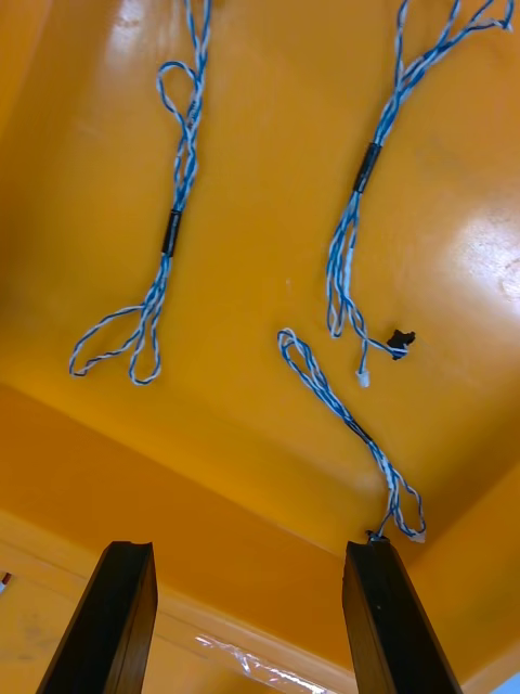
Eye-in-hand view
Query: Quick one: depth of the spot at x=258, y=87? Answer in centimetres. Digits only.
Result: 17.1
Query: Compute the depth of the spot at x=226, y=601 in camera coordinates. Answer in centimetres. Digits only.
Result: 19.7
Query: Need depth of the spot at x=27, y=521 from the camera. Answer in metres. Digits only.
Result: 0.176
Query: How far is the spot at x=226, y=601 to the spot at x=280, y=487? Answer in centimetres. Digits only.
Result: 6.6
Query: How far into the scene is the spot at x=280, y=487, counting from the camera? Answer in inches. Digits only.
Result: 9.6
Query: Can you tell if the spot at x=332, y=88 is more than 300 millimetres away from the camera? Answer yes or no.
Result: no
